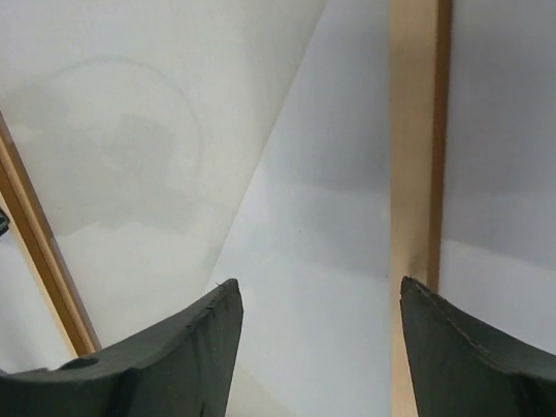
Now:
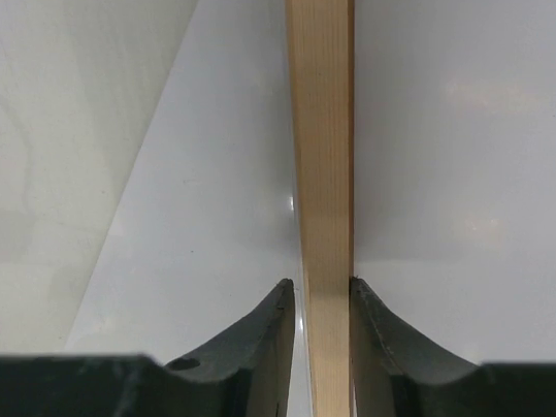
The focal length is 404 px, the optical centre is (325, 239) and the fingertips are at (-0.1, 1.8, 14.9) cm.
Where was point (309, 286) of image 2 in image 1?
[395, 272]
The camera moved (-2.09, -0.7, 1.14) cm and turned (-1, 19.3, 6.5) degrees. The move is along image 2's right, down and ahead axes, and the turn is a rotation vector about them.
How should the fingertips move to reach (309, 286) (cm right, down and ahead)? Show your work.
Match in image 1: (395, 272)
Lens distortion: small
With the camera's turn undone = (395, 272) rotated by (1, -19.3, -6.5) degrees = (261, 264)
Disparity in x = 261 − 309 = -48 px
Pixels from centre = 261 − 325 = -64 px
Depth = (focal length × move right − pixels from centre × move ahead) / disparity = (404 × (-2.09) − (-64) × 1.14) / (-48) = (-844.36 − (-72.96)) / (-48) = -771.4 / (-48) = 16.1 cm
Right of the camera = (x − centre x) × depth / focal length = (309 − 325) × 16.1 / 404 = -0.6 cm
Down from the camera = (y − centre y) × depth / focal length = (286 − 239) × 16.1 / 404 = 1.9 cm
From the fingertips = (right, down, depth) − fingertips = (-0.6, 1.9, 16.1) − (-0.1, 1.8, 14.9) = (-0.5, 0.1, 1.2) cm
Is that point where the fingertips would close? maybe
